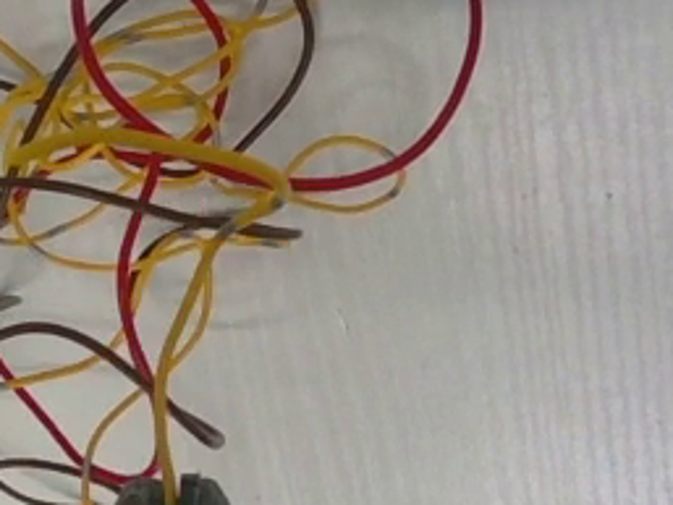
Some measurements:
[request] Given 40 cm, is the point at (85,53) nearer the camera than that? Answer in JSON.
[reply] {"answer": true}
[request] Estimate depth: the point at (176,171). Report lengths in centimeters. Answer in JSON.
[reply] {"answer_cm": 23.3}
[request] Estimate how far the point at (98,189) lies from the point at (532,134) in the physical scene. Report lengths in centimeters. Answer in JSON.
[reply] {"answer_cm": 9.0}
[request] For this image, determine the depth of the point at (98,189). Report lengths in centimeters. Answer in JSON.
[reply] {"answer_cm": 24.0}
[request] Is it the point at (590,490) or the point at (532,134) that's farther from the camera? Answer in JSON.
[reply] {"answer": "point at (590,490)"}
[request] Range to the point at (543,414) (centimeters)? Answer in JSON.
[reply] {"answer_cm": 24.4}
